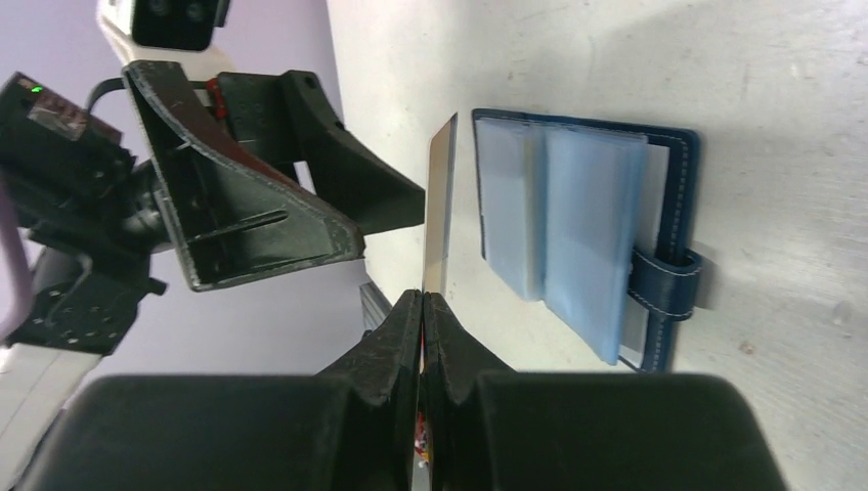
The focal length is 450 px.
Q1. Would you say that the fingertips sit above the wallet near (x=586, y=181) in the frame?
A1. No.

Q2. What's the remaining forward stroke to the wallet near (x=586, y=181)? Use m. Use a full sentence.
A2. Projected onto the approach axis, the distance from the fingertips to the wallet near (x=586, y=181) comes to 0.060m.

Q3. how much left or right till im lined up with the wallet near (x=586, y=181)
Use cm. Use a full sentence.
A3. Taken left-right from the claw, the wallet near (x=586, y=181) is located 6.9cm to the right.

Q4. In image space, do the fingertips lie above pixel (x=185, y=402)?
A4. Yes.

